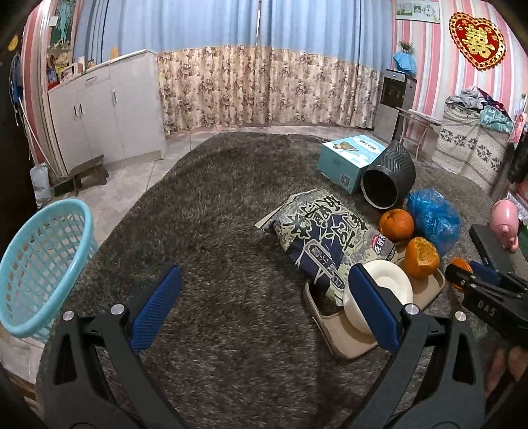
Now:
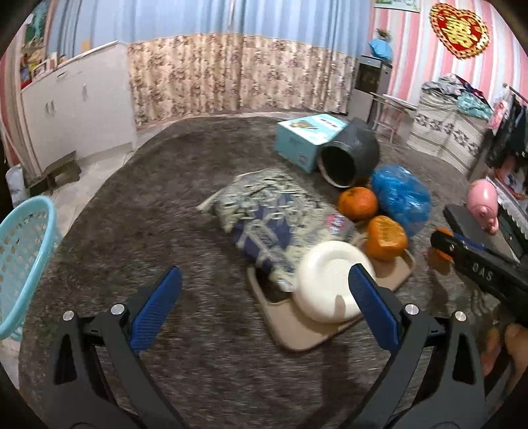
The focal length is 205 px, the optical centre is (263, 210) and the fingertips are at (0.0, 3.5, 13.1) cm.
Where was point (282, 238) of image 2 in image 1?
[335, 256]
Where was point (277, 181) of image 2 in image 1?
[327, 202]
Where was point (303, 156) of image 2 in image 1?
[346, 177]
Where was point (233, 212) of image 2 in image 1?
[290, 231]
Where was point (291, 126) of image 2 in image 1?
[334, 147]
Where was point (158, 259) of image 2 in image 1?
[213, 274]
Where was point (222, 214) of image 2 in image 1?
[281, 233]
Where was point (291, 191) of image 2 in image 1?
[341, 213]
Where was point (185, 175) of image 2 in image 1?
[232, 191]
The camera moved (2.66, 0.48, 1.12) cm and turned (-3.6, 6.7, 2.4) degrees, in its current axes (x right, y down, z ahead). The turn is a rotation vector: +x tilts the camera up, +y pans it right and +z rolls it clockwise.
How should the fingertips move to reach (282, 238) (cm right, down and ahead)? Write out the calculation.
Match in image 1: (335, 256)
Lens distortion: too large to triangulate
Depth ≈ 15.3 cm
Right of the camera = (x − centre x) × depth ÷ focal length = (282 − 263) × 15.3 ÷ 205 = 1.4 cm
Down from the camera = (y − centre y) × depth ÷ focal length = (238 − 210) × 15.3 ÷ 205 = 2.1 cm
Offset = (right, down, depth) − fingertips = (1.4, 2.1, 15.3) − (0.0, 3.5, 13.1) = (1.4, -1.4, 2.2) cm
Would closing now pinch that exact spot? no
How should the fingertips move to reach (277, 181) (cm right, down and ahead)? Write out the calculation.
Match in image 1: (327, 202)
Lens distortion: too large to triangulate
Depth ≈ 19.1 cm
Right of the camera = (x − centre x) × depth ÷ focal length = (277 − 263) × 19.1 ÷ 205 = 1.3 cm
Down from the camera = (y − centre y) × depth ÷ focal length = (181 − 210) × 19.1 ÷ 205 = -2.7 cm
Offset = (right, down, depth) − fingertips = (1.3, -2.7, 19.1) − (0.0, 3.5, 13.1) = (1.3, -6.2, 6.0) cm
Would closing now pinch that exact spot? no
